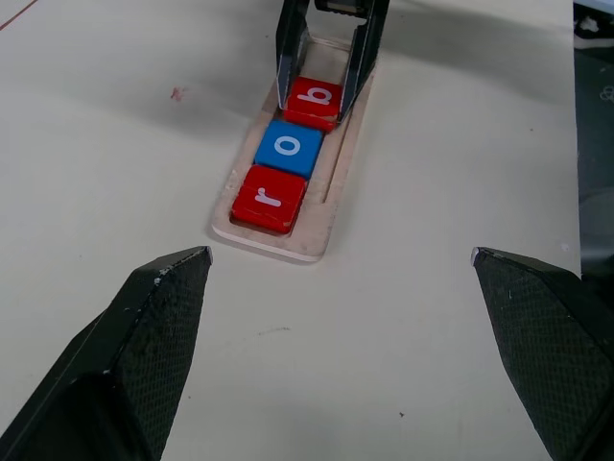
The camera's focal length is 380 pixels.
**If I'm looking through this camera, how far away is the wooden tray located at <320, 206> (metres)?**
0.196 metres.

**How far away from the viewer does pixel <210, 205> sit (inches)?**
7.6 inches.

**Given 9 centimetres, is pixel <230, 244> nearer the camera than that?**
No.

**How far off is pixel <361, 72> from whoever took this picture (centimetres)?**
20.8 centimetres.

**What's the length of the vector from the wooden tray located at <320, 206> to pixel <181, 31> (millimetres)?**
161 millimetres.

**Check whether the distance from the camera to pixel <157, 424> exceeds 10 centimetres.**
No.

